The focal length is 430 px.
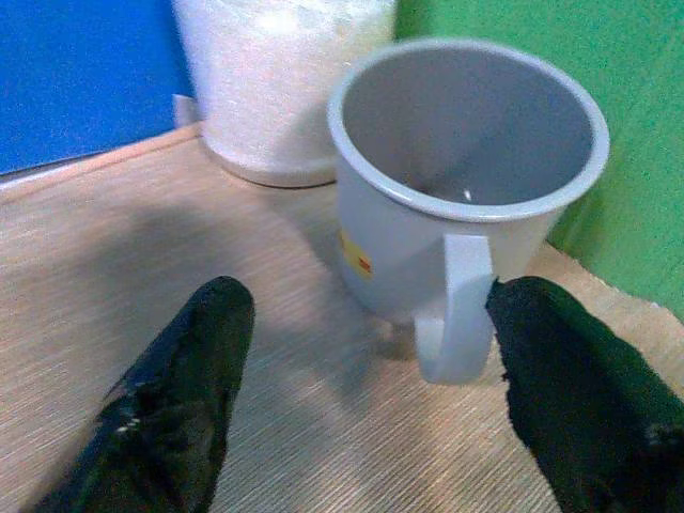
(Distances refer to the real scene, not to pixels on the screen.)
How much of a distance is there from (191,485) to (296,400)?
0.095m

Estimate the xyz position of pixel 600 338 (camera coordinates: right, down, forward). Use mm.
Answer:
(42, 13, 70)

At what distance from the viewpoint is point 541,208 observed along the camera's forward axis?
115 millimetres

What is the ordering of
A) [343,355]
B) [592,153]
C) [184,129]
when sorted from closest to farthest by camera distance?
[592,153]
[343,355]
[184,129]

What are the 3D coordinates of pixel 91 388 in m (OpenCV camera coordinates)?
(-0.095, 0.050, 0.162)

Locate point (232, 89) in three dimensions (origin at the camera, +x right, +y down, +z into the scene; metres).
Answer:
(-0.050, -0.076, 0.196)

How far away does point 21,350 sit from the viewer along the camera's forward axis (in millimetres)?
174

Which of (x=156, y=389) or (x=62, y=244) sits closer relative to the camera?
(x=156, y=389)

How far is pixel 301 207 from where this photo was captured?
22.9 cm

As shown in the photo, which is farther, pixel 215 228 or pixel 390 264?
pixel 215 228

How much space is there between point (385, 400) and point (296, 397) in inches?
1.29

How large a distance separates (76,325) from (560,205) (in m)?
0.188

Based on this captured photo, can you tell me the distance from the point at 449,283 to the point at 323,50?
0.114m

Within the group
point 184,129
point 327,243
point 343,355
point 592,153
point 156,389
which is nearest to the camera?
point 156,389

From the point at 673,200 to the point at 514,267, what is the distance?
0.069 metres

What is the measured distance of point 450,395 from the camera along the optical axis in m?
0.160

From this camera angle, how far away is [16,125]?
0.226 m

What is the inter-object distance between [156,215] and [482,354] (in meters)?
0.181

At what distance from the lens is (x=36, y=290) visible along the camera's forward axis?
0.194m

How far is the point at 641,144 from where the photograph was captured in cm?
15.4

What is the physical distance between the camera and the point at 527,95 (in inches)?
6.40

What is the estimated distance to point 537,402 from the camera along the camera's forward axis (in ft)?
0.260

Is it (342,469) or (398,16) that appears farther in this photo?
(398,16)
